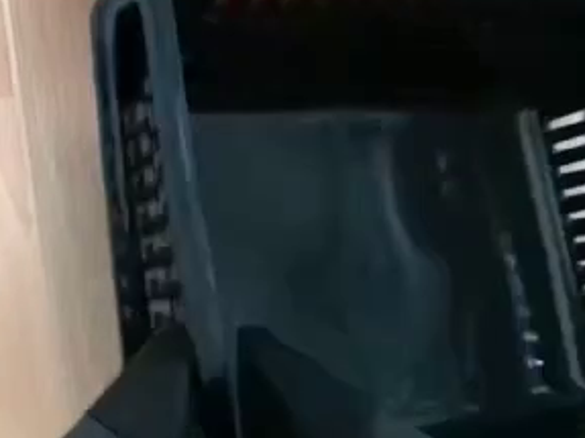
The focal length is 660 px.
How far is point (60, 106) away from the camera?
1.029ft

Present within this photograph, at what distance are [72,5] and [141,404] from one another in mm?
297

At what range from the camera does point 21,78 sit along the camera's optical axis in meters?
0.308

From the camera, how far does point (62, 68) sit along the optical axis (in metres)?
0.317

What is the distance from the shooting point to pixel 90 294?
0.306 metres

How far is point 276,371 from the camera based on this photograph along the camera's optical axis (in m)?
0.088

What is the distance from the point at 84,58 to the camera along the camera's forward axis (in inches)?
12.74

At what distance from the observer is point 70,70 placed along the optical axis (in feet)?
1.045

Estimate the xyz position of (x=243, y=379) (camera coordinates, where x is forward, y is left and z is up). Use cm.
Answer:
(9.5, 0.7, -2.3)

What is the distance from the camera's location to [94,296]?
0.306 m

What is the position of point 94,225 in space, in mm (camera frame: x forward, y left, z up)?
(312, 97, -3)

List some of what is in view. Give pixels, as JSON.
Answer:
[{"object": "black basket", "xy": [459, 194]}]
